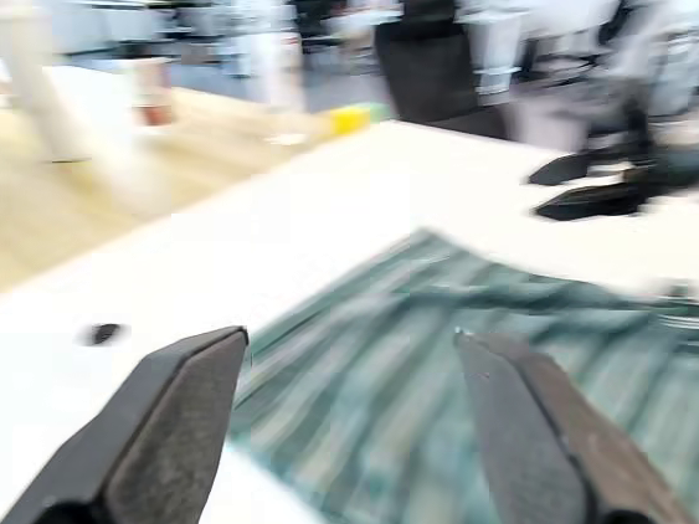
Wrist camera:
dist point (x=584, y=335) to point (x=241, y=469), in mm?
263 mm
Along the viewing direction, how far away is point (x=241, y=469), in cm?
20.9 cm
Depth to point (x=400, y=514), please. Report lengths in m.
0.188 m
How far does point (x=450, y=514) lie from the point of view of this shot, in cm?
18.8 cm
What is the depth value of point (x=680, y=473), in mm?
201 mm
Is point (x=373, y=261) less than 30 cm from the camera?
nope
